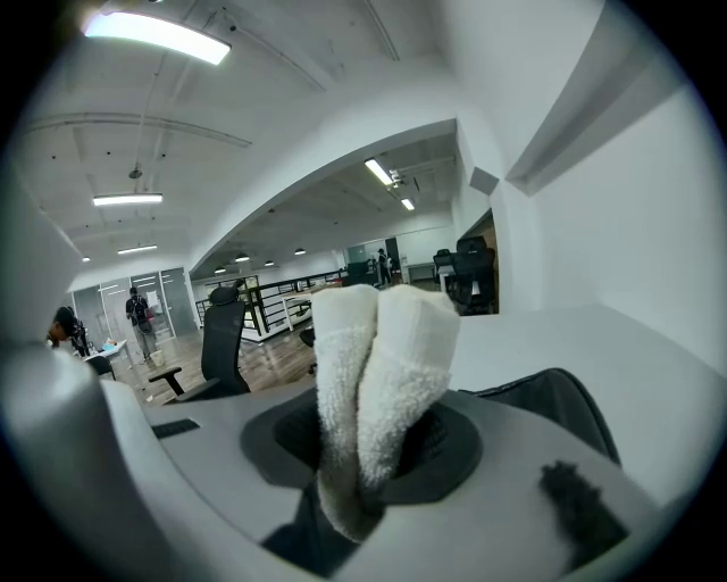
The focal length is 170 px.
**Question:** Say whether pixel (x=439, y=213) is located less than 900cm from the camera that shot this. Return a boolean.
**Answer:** true

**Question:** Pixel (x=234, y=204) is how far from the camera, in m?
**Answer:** That's 2.434m.

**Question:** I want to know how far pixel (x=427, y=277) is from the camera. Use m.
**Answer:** 5.544m or so.

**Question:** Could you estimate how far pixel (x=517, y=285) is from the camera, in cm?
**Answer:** Depth: 96.0cm.

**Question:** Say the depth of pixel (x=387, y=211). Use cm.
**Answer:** Approximately 526.0cm.

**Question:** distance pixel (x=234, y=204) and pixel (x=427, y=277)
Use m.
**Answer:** About 5.520m.

